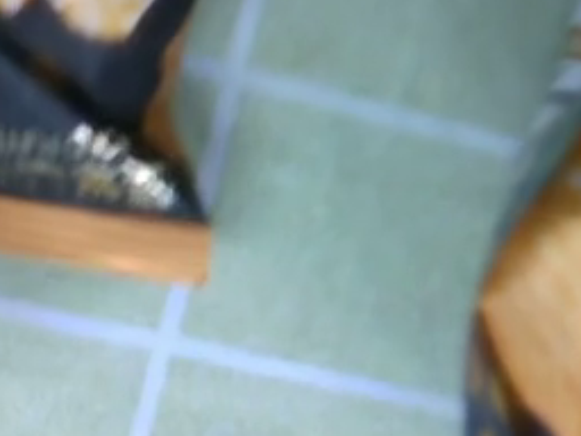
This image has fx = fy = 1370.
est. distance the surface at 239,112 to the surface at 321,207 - 0.7 inches.
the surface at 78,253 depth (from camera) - 7.4 inches.
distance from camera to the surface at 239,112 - 7.8 inches.
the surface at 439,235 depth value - 7.9 inches.
